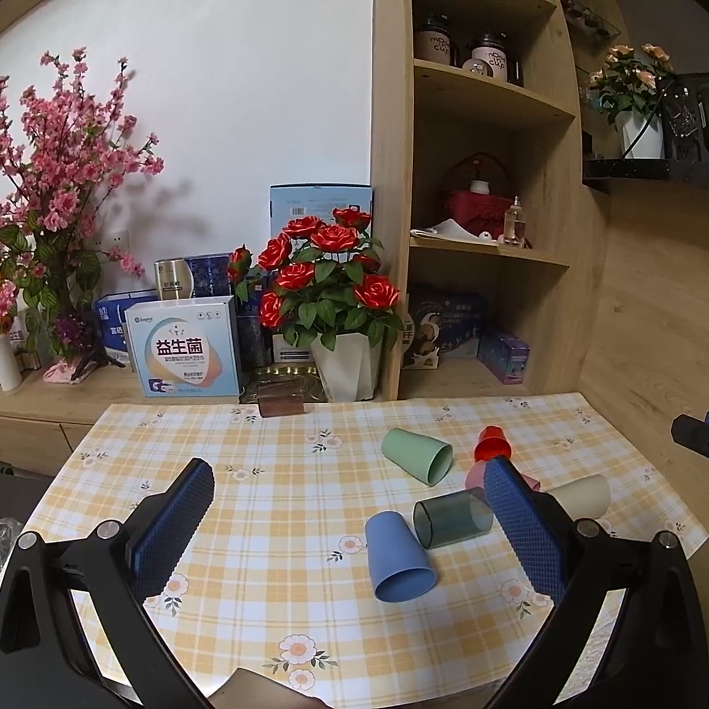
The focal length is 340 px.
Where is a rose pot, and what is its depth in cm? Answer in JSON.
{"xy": [347, 365], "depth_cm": 69.7}
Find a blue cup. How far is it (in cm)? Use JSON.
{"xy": [399, 557], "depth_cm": 30.9}
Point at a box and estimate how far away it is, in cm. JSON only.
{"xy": [185, 350], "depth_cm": 72.1}
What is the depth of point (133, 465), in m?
0.490
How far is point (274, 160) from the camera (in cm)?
81.1
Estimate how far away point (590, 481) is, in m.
0.382
